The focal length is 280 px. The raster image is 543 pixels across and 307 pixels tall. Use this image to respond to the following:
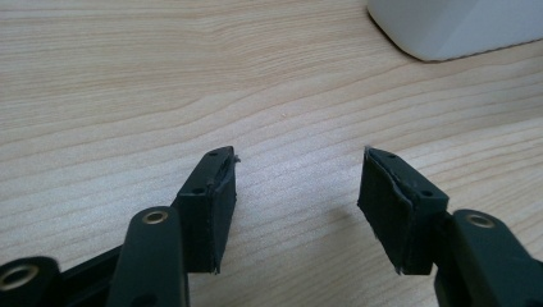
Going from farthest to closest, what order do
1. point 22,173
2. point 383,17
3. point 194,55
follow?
point 383,17, point 194,55, point 22,173

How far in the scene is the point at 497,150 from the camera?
0.461ft

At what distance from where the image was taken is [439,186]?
4.93 inches

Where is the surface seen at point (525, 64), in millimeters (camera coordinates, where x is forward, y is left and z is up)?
(183, -168, 59)

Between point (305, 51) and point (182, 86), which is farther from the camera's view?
point (305, 51)

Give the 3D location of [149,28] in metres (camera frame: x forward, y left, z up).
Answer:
(0.154, 0.068, 0.070)

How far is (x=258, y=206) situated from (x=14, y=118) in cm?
10.8

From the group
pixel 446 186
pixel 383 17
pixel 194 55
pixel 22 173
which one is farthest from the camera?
pixel 383 17

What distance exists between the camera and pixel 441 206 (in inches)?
2.67

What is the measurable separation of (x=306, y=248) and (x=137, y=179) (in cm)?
7.1

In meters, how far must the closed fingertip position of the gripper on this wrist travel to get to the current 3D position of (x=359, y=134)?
0.042

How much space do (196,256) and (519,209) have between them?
5.54 inches

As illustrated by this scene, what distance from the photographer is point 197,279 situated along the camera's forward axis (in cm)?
9.2

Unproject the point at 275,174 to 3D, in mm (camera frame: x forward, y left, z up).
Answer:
(118, -2, -9)

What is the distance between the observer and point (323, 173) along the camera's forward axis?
0.397 ft

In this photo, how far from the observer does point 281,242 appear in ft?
0.340

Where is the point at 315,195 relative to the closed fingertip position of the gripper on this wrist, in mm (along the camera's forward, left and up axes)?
(2, -9, -10)

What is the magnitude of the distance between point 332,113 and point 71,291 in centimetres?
12.0

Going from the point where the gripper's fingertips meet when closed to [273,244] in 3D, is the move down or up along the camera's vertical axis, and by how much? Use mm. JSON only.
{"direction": "down", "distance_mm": 26}

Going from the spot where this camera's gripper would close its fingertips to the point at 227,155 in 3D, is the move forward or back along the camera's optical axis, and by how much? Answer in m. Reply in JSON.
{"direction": "back", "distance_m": 0.023}

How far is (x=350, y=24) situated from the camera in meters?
0.181

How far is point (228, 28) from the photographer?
0.163 m

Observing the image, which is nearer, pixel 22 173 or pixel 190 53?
pixel 22 173

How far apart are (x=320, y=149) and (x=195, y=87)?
6.8 cm

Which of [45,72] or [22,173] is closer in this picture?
[22,173]

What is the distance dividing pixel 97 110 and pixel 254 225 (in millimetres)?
86

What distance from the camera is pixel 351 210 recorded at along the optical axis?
114mm
